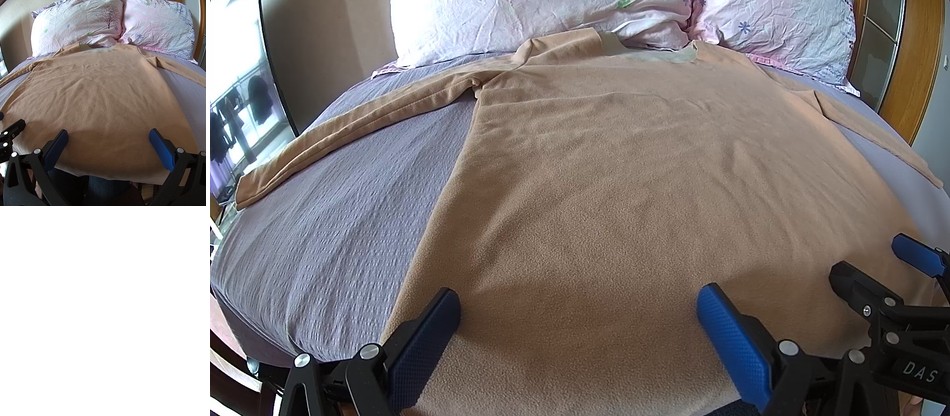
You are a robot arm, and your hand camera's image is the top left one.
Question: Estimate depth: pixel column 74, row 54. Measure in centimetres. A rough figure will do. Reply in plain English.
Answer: Somewhere near 32 centimeters.

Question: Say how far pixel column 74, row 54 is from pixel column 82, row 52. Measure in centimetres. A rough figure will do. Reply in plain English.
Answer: About 3 centimeters apart.

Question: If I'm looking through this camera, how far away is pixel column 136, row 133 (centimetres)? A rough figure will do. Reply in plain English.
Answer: Roughly 10 centimeters.

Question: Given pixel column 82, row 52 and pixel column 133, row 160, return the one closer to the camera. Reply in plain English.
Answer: Pixel column 133, row 160 sits closer.

